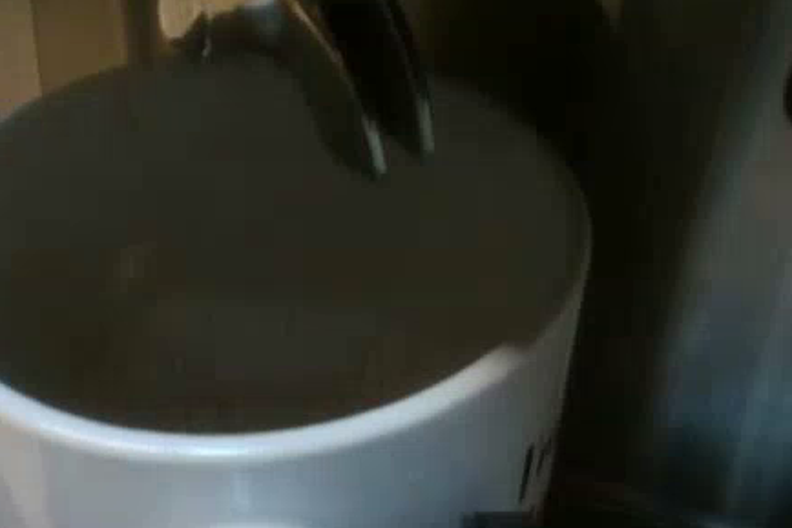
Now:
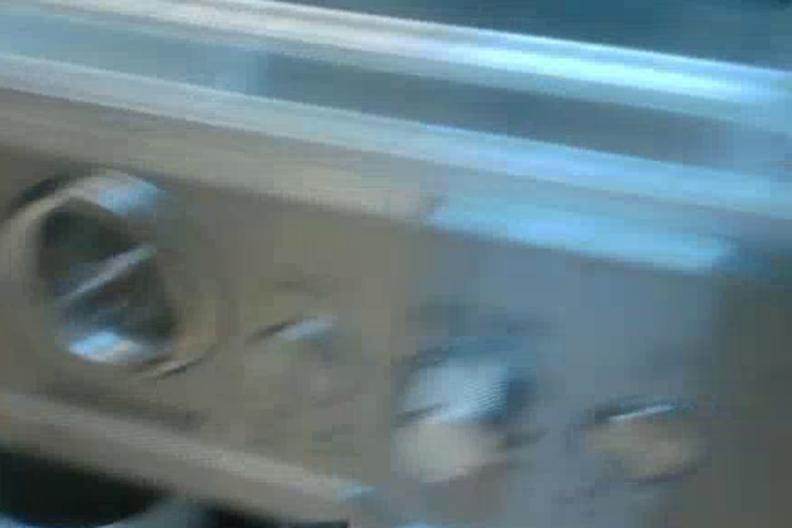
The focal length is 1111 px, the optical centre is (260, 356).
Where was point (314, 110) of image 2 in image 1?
out of view
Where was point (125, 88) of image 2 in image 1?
out of view
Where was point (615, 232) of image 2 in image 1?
out of view
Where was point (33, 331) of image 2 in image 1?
out of view
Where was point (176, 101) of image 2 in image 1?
out of view
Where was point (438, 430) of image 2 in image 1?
out of view
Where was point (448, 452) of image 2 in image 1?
out of view
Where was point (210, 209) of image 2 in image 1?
out of view
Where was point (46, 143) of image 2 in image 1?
out of view
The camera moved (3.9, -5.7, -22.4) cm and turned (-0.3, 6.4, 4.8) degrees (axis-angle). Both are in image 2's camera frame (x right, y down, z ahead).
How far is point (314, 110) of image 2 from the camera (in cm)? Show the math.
In image 1: out of view, so can't triangulate
Estimated depth ≈ 18.8 cm
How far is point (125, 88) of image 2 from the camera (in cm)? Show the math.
In image 1: out of view, so can't triangulate
Estimated depth ≈ 19.8 cm
